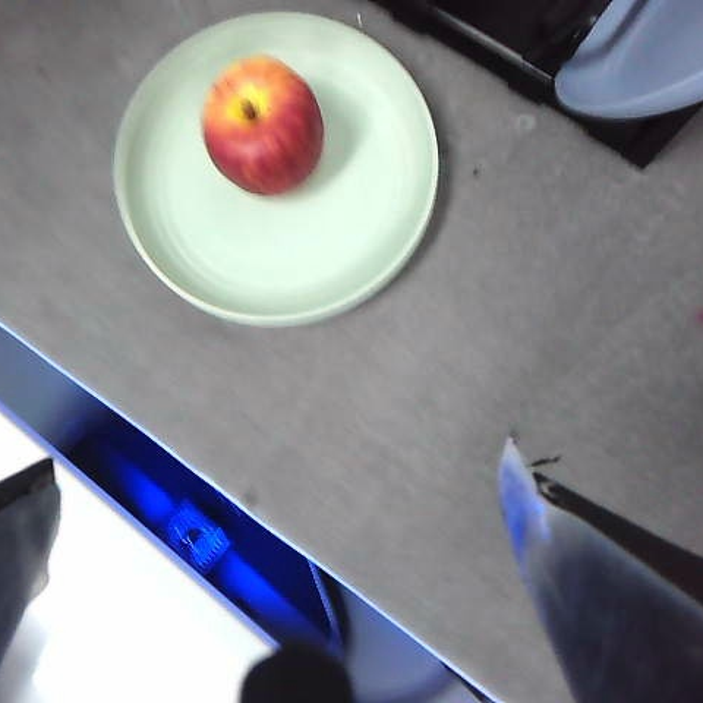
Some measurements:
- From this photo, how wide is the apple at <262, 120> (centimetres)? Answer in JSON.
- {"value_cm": 7.4}
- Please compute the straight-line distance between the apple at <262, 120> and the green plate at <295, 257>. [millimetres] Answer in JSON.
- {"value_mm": 88}
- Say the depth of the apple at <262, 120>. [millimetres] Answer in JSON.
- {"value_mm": 366}
